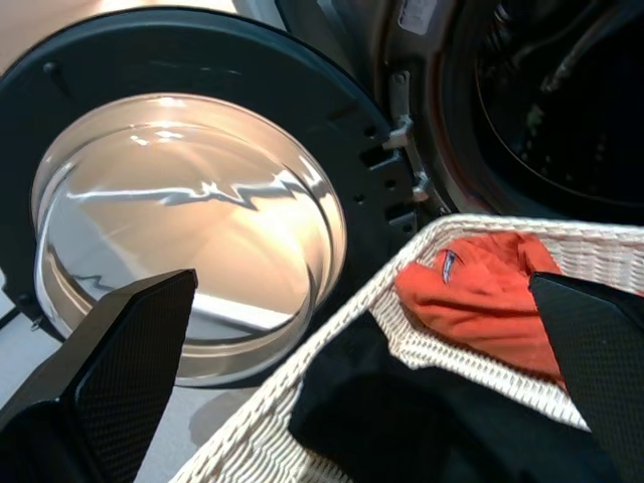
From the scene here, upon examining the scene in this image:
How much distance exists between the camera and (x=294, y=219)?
0.350 meters

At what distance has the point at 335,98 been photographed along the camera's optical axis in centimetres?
31.5

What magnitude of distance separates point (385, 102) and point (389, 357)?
0.730 ft

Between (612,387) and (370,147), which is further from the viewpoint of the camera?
(370,147)

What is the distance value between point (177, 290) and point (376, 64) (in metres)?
0.302

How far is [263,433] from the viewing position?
0.264 meters

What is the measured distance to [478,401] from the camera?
0.810 feet

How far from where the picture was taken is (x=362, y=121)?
328 mm

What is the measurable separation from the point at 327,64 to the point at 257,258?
0.177 meters

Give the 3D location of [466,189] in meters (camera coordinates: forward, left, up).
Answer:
(0.390, -0.146, 0.055)

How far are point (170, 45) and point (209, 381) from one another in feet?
1.014

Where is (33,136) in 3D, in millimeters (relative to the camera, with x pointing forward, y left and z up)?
(314, 229, 88)

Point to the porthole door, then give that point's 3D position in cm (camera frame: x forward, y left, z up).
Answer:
[186, 236], at (35.2, 11.8, 0.8)

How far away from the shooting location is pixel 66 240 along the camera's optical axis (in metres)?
0.337

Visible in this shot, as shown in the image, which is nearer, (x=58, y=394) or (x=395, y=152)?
(x=58, y=394)

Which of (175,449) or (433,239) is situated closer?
(433,239)

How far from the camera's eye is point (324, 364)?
286 mm

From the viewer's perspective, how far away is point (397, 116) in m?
0.363
